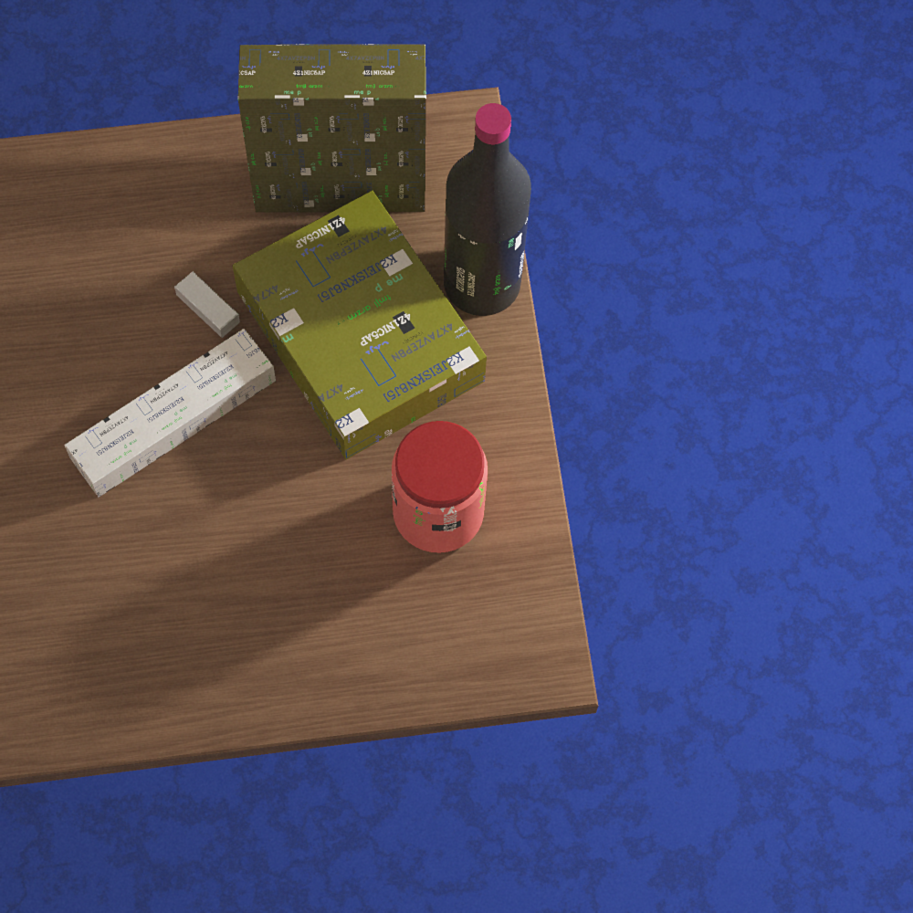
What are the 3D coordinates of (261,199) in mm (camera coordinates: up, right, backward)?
(251, -191, -1943)

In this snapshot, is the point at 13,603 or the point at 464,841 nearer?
the point at 13,603

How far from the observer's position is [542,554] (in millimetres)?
1841

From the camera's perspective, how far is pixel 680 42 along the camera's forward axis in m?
3.054

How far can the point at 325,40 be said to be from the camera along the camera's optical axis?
304.3cm

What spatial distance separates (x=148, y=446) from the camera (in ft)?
6.018

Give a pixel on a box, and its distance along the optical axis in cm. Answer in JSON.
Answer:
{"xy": [333, 125], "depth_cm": 181.7}

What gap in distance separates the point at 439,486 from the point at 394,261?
26.7 centimetres

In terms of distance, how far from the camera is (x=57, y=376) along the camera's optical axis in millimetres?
1898

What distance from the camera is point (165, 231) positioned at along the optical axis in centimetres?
195.8

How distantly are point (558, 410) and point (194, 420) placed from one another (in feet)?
3.429

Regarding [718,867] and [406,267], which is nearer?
[406,267]

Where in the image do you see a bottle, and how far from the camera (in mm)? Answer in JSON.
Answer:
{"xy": [486, 219], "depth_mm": 1754}

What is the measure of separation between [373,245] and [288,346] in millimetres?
132

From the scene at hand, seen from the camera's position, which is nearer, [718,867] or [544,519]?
[544,519]

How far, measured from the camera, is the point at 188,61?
3025mm

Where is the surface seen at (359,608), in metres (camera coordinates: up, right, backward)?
(-0.139, -0.089, -1.818)

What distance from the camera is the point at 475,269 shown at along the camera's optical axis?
6.044ft

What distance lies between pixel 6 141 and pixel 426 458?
58.9 cm
